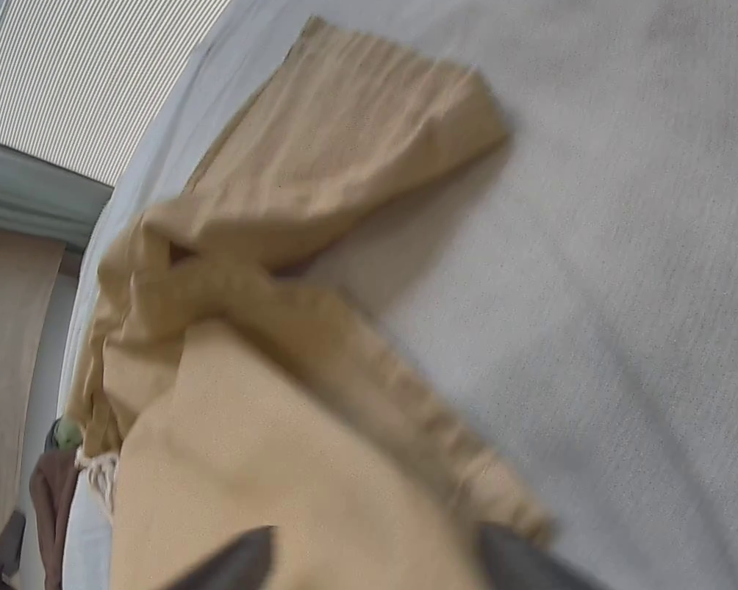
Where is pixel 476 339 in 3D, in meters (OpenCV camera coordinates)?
(0.030, 0.012, 0.104)

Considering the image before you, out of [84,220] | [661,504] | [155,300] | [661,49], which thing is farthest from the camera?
[84,220]

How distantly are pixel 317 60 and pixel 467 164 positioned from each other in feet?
0.538

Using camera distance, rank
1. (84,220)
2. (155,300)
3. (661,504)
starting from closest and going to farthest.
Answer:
(661,504) < (155,300) < (84,220)

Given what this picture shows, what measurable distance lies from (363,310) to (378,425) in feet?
0.134

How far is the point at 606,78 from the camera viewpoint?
93 mm

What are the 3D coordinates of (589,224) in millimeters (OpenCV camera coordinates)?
(57, -19, 90)

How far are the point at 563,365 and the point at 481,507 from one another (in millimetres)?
43

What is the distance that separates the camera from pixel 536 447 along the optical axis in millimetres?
85

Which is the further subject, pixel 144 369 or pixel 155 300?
pixel 144 369

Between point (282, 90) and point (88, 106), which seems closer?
point (282, 90)

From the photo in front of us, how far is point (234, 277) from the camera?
149 mm

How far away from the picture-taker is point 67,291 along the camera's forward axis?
3.445 ft

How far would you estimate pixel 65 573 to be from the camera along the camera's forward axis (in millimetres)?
290

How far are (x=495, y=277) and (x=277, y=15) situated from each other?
0.423 m

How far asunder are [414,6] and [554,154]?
135 mm

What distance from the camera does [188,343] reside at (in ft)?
0.560

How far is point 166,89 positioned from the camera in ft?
3.216

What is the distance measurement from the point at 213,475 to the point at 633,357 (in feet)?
0.457

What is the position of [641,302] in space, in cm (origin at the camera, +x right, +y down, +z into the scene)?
(6.3, 0.0, 7.6)

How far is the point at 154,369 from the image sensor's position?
0.641 feet

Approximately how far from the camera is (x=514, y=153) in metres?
0.110

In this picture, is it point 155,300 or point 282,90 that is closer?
point 155,300
